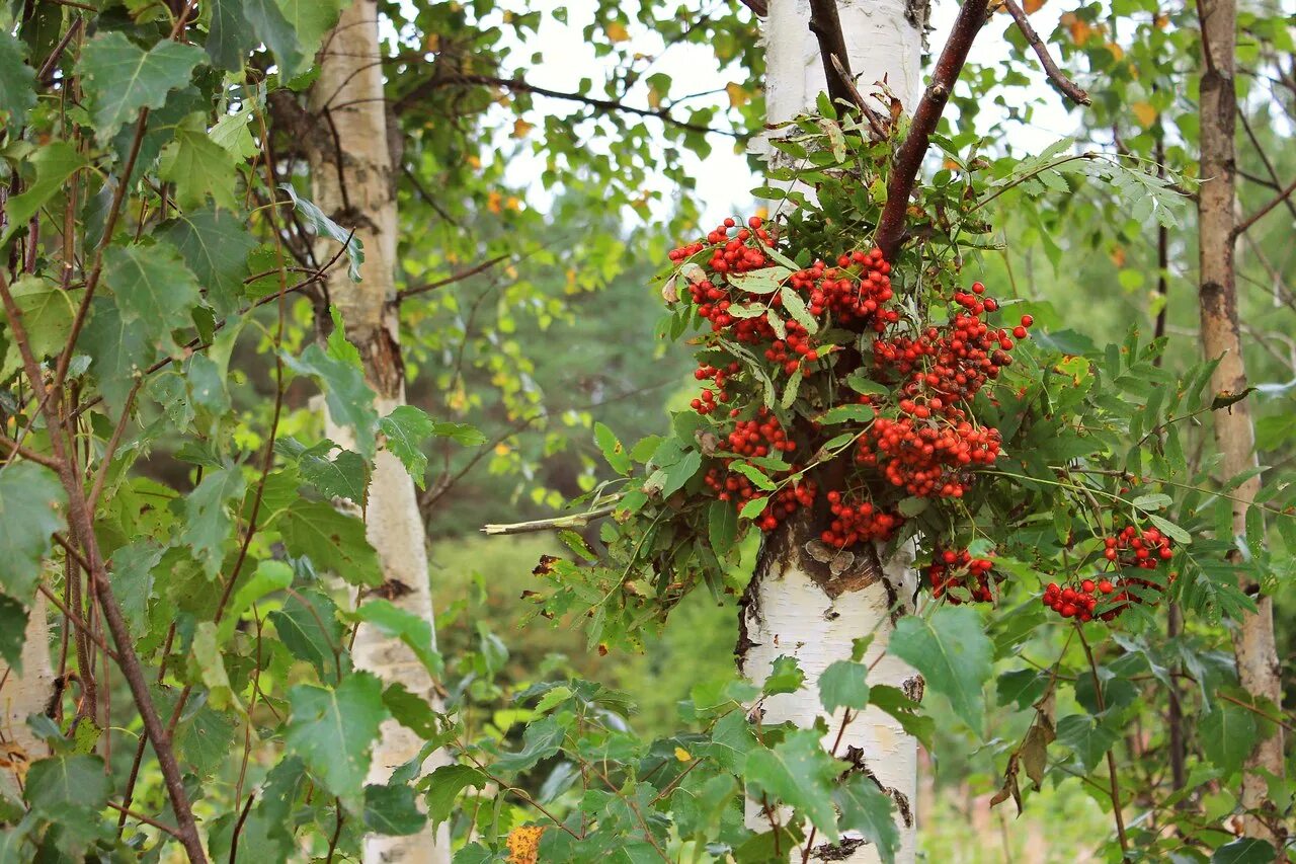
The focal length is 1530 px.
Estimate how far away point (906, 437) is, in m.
0.90
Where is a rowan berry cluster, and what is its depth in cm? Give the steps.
Pixel: (1116, 578)
Endpoints: (1059, 614), (1170, 544)
Span in the image = √((1170 - 1059)² + (614 - 544)²) = 131 px
Actual span ≈ 8.4 cm
Depth = focal length · actual span / span in the image = 1530 · 8.4 / 131 = 98.1 cm
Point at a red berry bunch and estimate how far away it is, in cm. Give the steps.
Pixel: (926, 452)
Endpoints: (859, 447), (998, 457)
Span in the image = √((998 - 859)² + (457 - 447)²) = 139 px
Actual span ≈ 8.5 cm
Depth = focal length · actual span / span in the image = 1530 · 8.5 / 139 = 93.6 cm
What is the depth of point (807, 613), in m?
0.98
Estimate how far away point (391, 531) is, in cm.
148.3
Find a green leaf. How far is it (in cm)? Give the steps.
Pixel: (337, 732)
Endpoints: (346, 676), (347, 808)
Span in the image = √((347 - 346)² + (808 - 676)²) = 132 px
Actual span ≈ 6.1 cm
Depth = focal length · actual span / span in the image = 1530 · 6.1 / 132 = 70.7 cm
